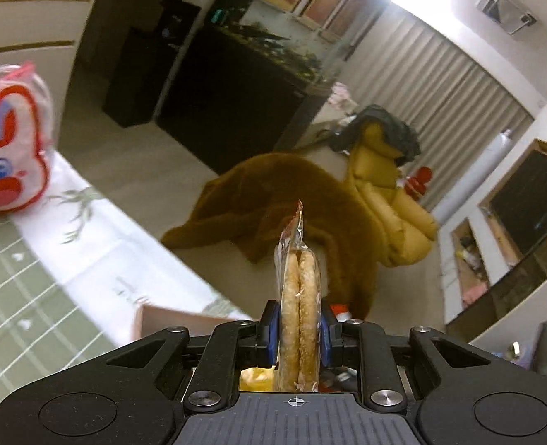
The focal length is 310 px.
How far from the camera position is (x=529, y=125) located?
10.447ft

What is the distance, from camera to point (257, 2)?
5.934 feet

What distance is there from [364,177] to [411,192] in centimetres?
135.5

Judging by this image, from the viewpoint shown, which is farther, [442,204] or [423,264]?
[442,204]

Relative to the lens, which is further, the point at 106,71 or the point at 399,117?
the point at 399,117

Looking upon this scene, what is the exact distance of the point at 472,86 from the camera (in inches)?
134.55

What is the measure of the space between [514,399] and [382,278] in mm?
2499

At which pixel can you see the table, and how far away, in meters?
(87, 225), 0.437 meters

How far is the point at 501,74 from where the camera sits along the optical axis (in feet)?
10.160

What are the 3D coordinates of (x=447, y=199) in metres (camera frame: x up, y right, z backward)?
(0.358, 2.491, -3.956)

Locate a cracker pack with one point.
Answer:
(298, 312)

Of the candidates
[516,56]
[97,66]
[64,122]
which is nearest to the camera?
[64,122]

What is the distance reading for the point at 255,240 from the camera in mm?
760

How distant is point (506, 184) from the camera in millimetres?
3017

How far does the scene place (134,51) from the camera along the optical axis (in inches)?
72.62

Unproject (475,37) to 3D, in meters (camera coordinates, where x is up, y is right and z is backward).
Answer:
(2.629, 2.734, -3.055)

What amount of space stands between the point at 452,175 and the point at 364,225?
4.160m

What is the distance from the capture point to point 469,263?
9.499 feet

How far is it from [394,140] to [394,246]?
746mm
